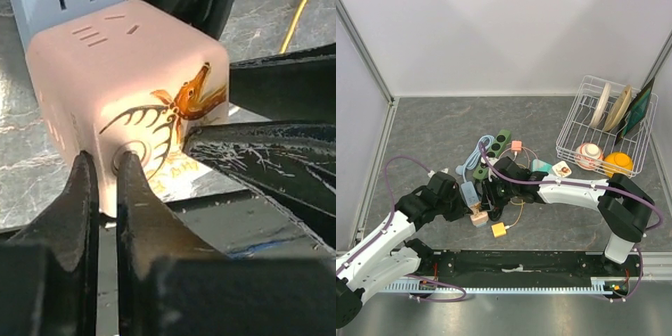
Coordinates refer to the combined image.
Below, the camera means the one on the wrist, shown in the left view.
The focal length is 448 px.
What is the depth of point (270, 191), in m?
0.15
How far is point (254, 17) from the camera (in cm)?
26.7
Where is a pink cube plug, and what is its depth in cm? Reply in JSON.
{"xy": [125, 78], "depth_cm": 13.8}
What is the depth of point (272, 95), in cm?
16.2
